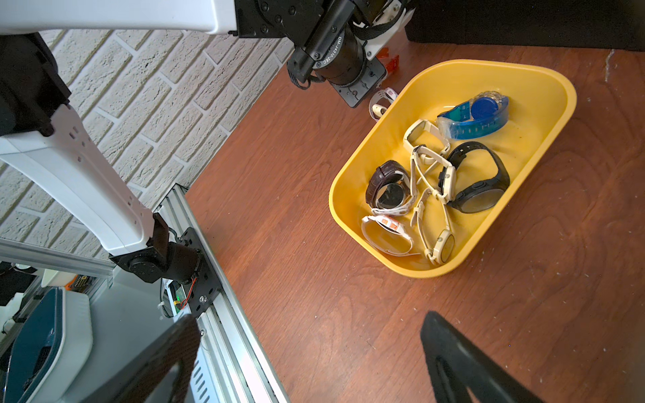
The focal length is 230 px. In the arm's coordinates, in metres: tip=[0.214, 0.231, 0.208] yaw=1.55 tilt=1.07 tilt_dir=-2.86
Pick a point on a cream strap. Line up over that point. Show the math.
Cream strap: pixel (384, 220)
Where the gripper would land: (401, 336)
Gap right in the image ≈ 0.007 m (measured parallel to the ground, though from here the point appears left of the landing spot)
Gap up in the image ≈ 0.113 m
Image right, in the arm's axes = (cos(yaw), sin(yaw)) = (cos(1.55), sin(1.55)) = (0.021, 1.000)
Image up, in the arm's axes = (-sin(yaw), cos(yaw)) = (-1.000, 0.021)
Move = gap right · image right + gap up · image up = 0.007 · (0.021, 1.000) + 0.113 · (-1.000, 0.021) = (-0.113, 0.009) m
Target = tip + move = (0.214, 0.231) + (-0.113, 0.009) = (0.101, 0.240) m
Length of the move = √((-0.113)² + 0.009²) = 0.113 m
Lined up already (within 0.02 m)? 0.113 ≥ 0.02, so no
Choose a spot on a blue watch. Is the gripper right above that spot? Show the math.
Blue watch: pixel (478, 116)
Where the gripper would land: (401, 336)
Gap right in the image ≈ 0.133 m
Gap up in the image ≈ 0.211 m
Image right, in the arm's axes = (cos(yaw), sin(yaw)) = (cos(1.55), sin(1.55)) = (0.021, 1.000)
Image up, in the arm's axes = (-sin(yaw), cos(yaw)) = (-1.000, 0.021)
Move = gap right · image right + gap up · image up = 0.133 · (0.021, 1.000) + 0.211 · (-1.000, 0.021) = (-0.208, 0.137) m
Target = tip + move = (0.214, 0.231) + (-0.208, 0.137) = (0.006, 0.368) m
Length of the move = √((-0.208)² + 0.137²) = 0.249 m
Lined up (within 0.02 m)? 0.249 ≥ 0.02, so no
